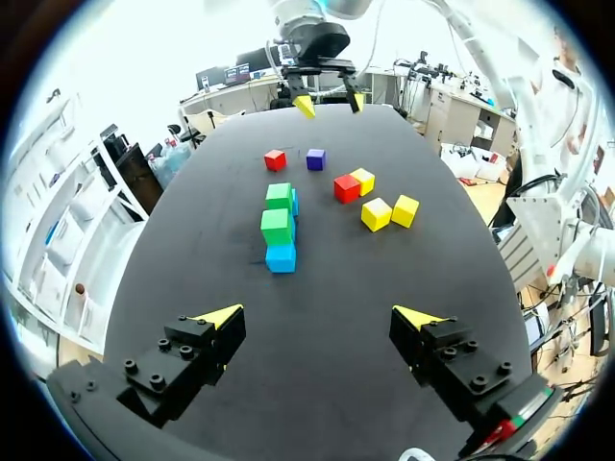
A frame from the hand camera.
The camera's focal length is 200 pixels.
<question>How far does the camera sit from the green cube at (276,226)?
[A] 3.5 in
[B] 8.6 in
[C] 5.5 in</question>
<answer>B</answer>
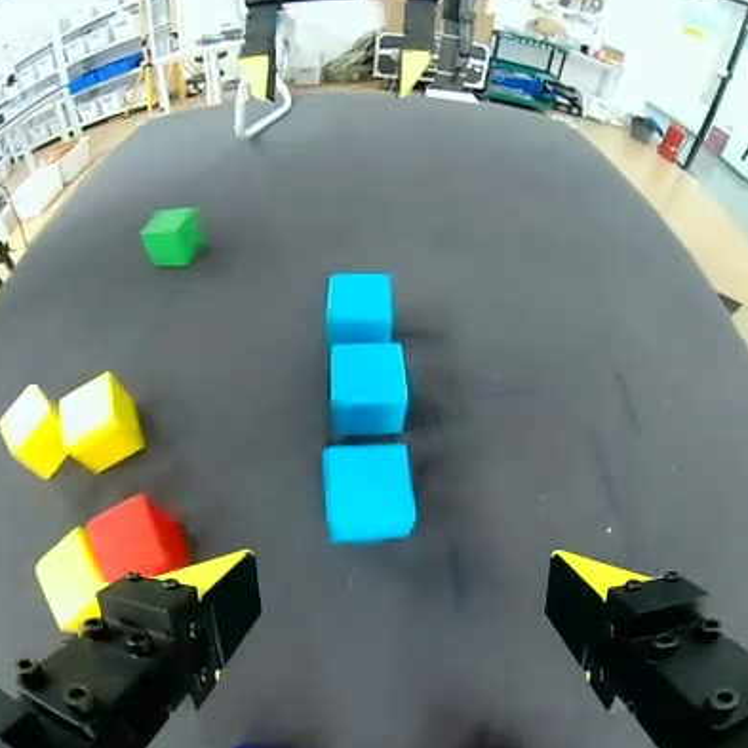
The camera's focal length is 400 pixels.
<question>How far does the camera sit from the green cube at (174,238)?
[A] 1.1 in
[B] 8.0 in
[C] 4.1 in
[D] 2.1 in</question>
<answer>B</answer>
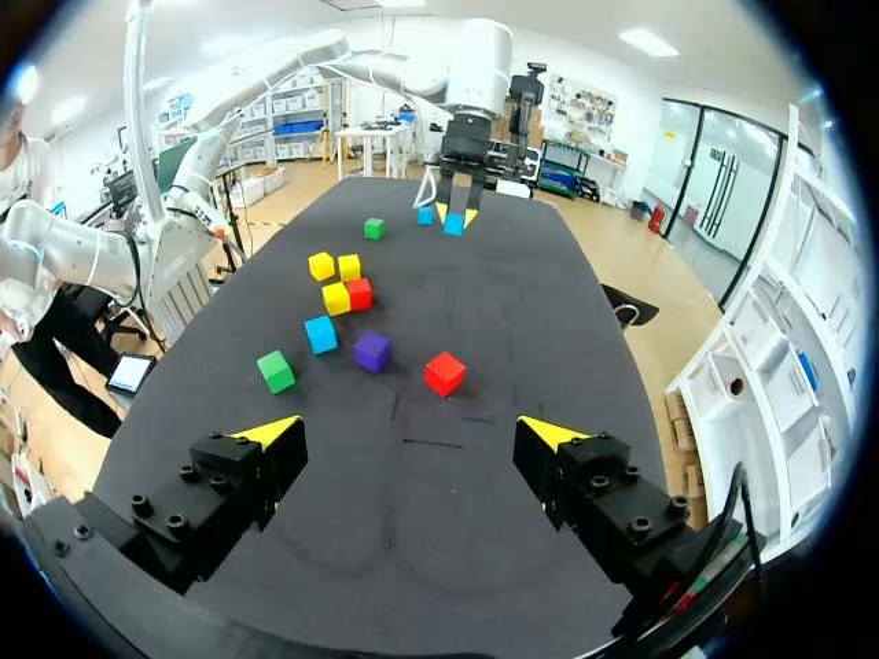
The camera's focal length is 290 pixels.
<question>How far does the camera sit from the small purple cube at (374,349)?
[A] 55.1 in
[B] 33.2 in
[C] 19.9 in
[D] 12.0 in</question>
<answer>D</answer>
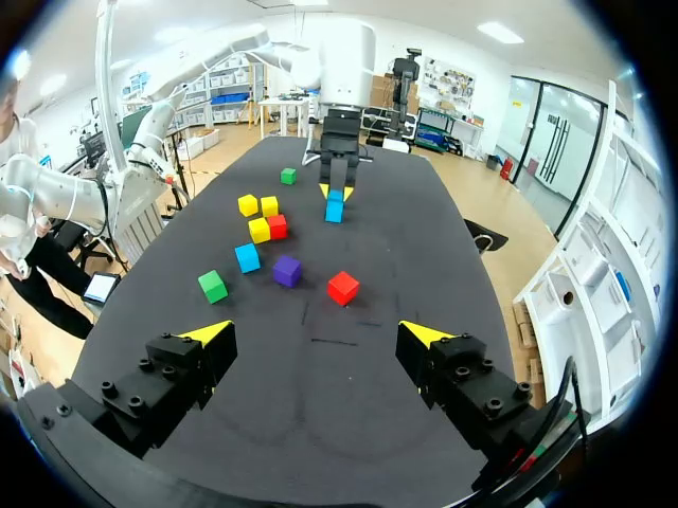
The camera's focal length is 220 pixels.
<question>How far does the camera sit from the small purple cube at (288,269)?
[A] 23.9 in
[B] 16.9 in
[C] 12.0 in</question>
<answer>C</answer>
